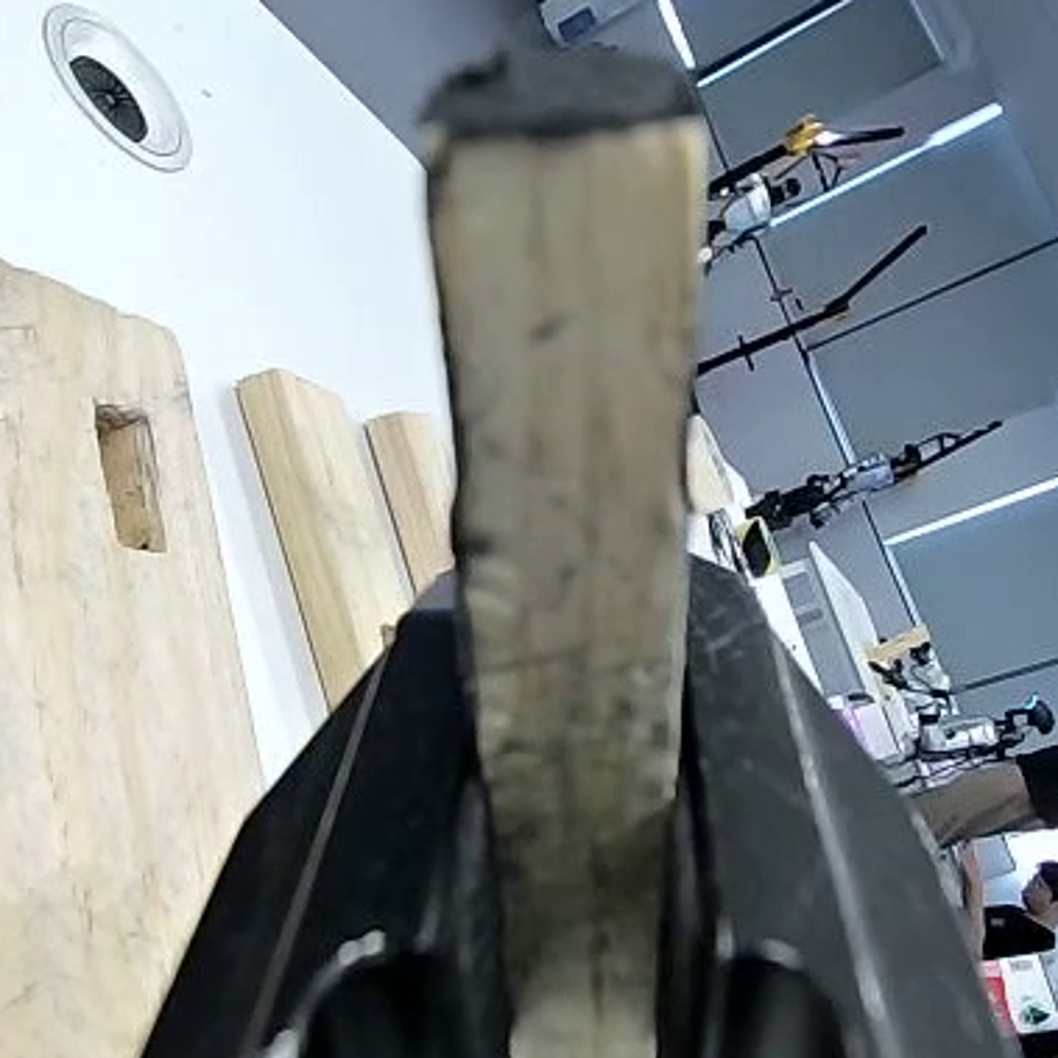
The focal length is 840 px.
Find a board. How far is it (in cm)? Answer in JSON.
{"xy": [333, 526], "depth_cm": 28.4}
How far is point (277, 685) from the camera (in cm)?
26.1
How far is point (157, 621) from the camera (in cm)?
19.6
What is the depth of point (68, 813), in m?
0.159
